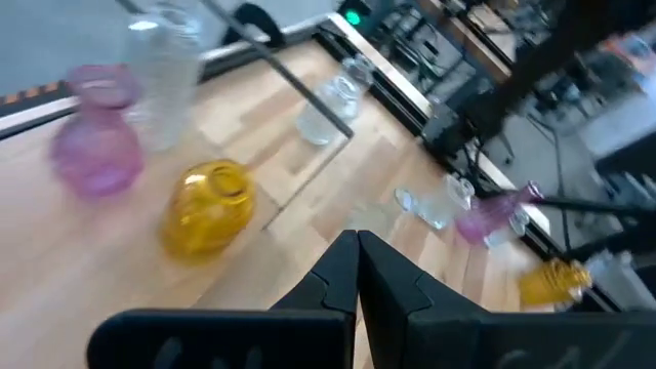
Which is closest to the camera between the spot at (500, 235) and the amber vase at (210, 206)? the amber vase at (210, 206)
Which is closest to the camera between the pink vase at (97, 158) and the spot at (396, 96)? the pink vase at (97, 158)
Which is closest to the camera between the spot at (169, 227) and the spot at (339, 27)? the spot at (169, 227)
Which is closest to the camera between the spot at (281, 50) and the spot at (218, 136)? the spot at (218, 136)
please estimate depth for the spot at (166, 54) 24.0 centimeters
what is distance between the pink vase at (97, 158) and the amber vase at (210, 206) 8.5 centimeters
